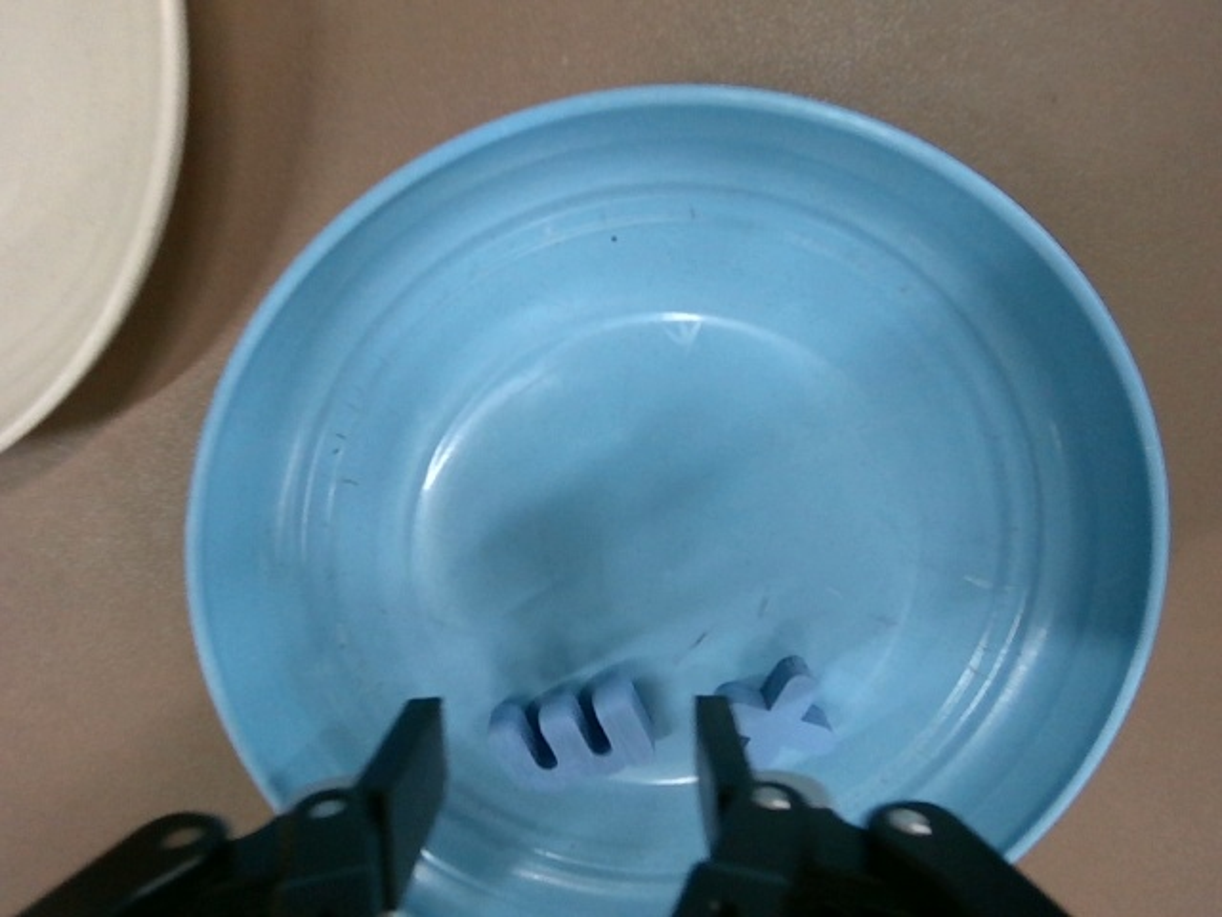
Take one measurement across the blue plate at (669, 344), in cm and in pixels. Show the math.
Real size ≈ 19.1 cm
Edges: (188, 577), (1151, 420)
Size in pixels = sqrt((1151 - 188)^2 + (577 - 420)^2) = 976 px
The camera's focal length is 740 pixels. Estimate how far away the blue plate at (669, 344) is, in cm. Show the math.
Depth = focal length * real size / size in pixels = 740 * 19.1 / 976 = 14.5 cm
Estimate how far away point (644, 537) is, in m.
0.17
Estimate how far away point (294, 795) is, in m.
0.16
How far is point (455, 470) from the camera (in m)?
0.17
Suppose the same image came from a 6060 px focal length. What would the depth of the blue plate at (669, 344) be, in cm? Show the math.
Depth = focal length * real size / size in pixels = 6060 * 19.1 / 976 = 118.6 cm
